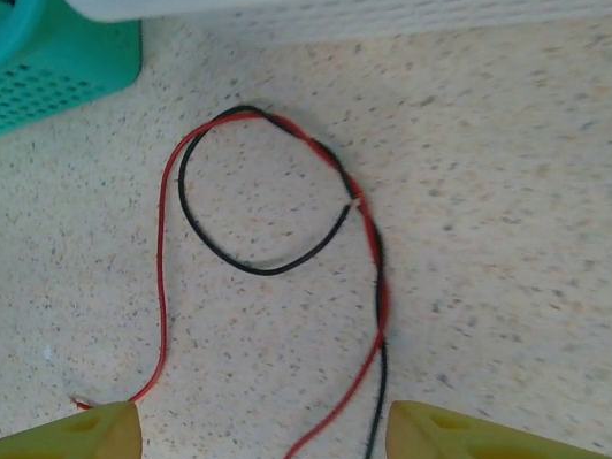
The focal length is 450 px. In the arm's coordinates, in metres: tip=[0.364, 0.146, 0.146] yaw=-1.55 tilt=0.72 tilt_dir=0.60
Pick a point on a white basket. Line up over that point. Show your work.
White basket: at (232, 6)
Where the gripper would land: (380, 363)
Error right in the picture ≈ -0.024 m
Error up in the picture ≈ 0.123 m
Picture right, in the arm's axes = (cos(yaw), sin(yaw)) = (cos(-1.55), sin(-1.55)) = (0.021, -1.000)
Picture up, in the arm's axes = (-sin(yaw), cos(yaw)) = (1.000, 0.021)
Move = error right × picture right + error up × picture up = -0.024 × (0.021, -1.000) + 0.123 × (1.000, 0.021) = (0.122, 0.027) m
New position = tip + move = (0.364, 0.146) + (0.122, 0.027) = (0.486, 0.173) m
Distance to move = √(0.122² + 0.027²) = 0.125 m
Lined up before moving (within 0.02 m)? 0.125 ≥ 0.02, so no
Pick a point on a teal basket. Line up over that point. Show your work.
Teal basket: at (40, 60)
Where the gripper would land: (380, 363)
Error right in the picture ≈ -0.147 m
Error up in the picture ≈ 0.149 m
Picture right, in the arm's axes = (cos(yaw), sin(yaw)) = (cos(-1.55), sin(-1.55)) = (0.021, -1.000)
Picture up, in the arm's axes = (-sin(yaw), cos(yaw)) = (1.000, 0.021)
Move = error right × picture right + error up × picture up = -0.147 × (0.021, -1.000) + 0.149 × (1.000, 0.021) = (0.146, 0.150) m
New position = tip + move = (0.364, 0.146) + (0.146, 0.150) = (0.510, 0.296) m
Distance to move = √(0.146² + 0.150²) = 0.209 m
Lined up before moving (within 0.02 m)? 0.209 ≥ 0.02, so no
